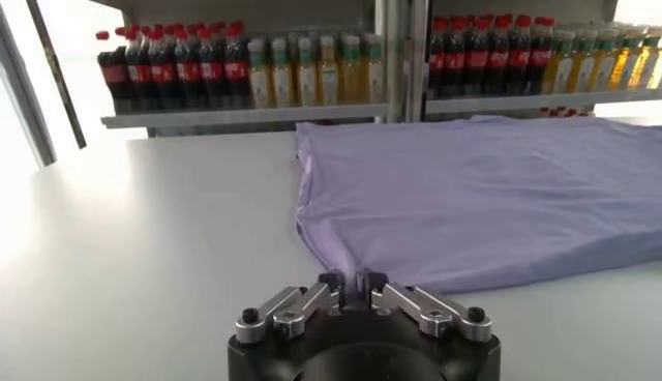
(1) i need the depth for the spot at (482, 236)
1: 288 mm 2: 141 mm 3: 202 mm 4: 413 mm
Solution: 1: 288 mm
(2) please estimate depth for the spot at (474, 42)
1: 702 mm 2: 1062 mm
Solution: 2: 1062 mm
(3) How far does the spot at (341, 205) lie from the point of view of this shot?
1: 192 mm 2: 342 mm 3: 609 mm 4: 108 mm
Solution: 2: 342 mm
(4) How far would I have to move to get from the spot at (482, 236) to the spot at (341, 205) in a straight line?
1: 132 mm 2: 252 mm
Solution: 1: 132 mm
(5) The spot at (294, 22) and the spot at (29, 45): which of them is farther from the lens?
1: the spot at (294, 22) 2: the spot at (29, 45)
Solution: 2: the spot at (29, 45)
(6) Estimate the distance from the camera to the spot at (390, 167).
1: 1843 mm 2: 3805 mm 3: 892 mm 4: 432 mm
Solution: 4: 432 mm
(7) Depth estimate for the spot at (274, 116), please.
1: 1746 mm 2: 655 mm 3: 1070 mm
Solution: 3: 1070 mm
